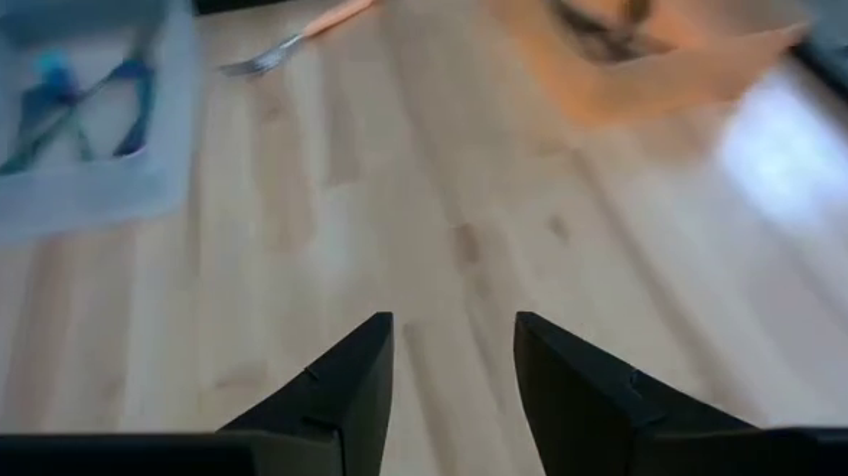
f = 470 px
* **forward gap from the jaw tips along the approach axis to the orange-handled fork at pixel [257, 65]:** 39.7 cm
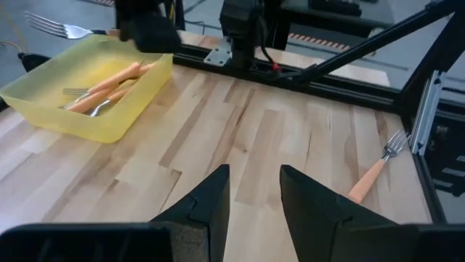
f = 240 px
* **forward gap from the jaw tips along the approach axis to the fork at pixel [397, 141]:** 30.9 cm
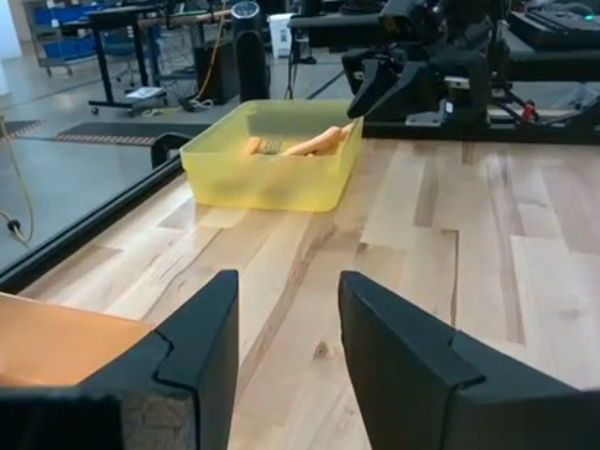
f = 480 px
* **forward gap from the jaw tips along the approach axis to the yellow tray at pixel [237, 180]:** 41.0 cm
